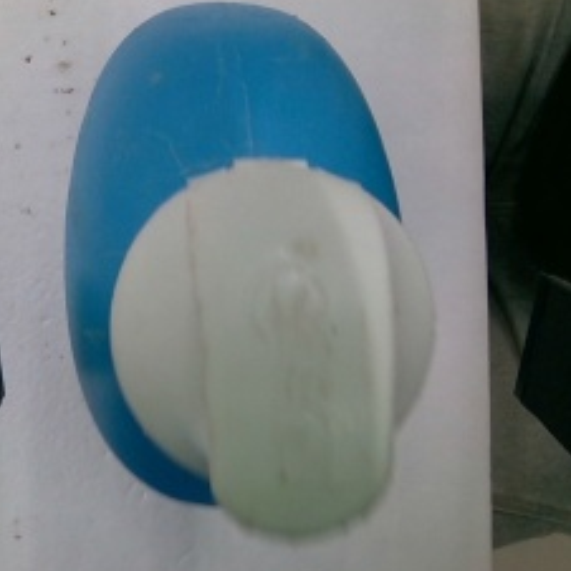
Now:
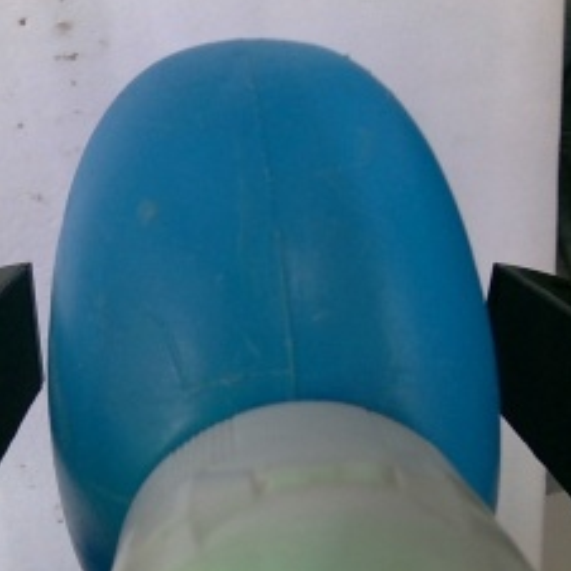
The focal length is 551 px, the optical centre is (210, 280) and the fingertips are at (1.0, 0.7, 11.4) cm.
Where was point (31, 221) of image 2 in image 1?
[18, 231]
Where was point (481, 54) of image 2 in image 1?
[416, 110]
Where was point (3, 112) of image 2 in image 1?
[3, 134]
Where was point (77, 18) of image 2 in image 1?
[75, 59]
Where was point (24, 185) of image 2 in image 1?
[15, 199]
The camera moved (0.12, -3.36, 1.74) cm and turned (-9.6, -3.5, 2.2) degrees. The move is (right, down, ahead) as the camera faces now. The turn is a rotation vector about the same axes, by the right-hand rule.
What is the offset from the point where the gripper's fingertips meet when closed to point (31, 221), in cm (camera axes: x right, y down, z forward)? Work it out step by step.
Same point in image 1: (18, 231)
Lens distortion: small
Corrected for the turn = (18, 231) rotated by (9.6, 3.5, -2.2) degrees = (47, 144)
Disparity in y = 144 - 221 = -77 px
Pixels from centre = 144 - 280 = -136 px
Depth = (focal length * move down - pixels from centre * move ahead) / disparity = (551 * (-3.36) - (-136) * 1.74) / (-77) = (-1851.36 - (-236.64)) / (-77) = -1614.72 / (-77) = 21.0 cm
Right of the camera = (x - centre x) * depth / focal length = (31 - 210) * 21.0 / 551 = -6.8 cm
Down from the camera = (y - centre y) * depth / focal length = (221 - 280) * 21.0 / 551 = -2.2 cm
Offset = (right, down, depth) - fingertips = (-6.8, -2.2, 21.0) - (1.0, 0.7, 11.4) = (-7.8, -2.9, 9.6) cm
Between the fingers? no
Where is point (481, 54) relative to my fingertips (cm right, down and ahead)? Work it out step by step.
Same point in image 1: (416, 110)
Lens distortion: small
Corrected for the turn = (416, 110) rotated by (9.6, 3.5, -2.2) degrees = (463, -13)
Disparity in y = -13 - 54 = -67 px
Pixels from centre = -13 - 280 = -293 px
Depth = (focal length * move down - pixels from centre * move ahead) / disparity = (551 * (-3.36) - (-293) * 1.74) / (-67) = (-1851.36 - (-509.82)) / (-67) = -1341.54 / (-67) = 20.0 cm
Right of the camera = (x - centre x) * depth / focal length = (481 - 210) * 20.0 / 551 = 9.8 cm
Down from the camera = (y - centre y) * depth / focal length = (54 - 280) * 20.0 / 551 = -8.2 cm
Offset = (right, down, depth) - fingertips = (9.8, -8.2, 20.0) - (1.0, 0.7, 11.4) = (8.8, -8.9, 8.6) cm
Between the fingers? no
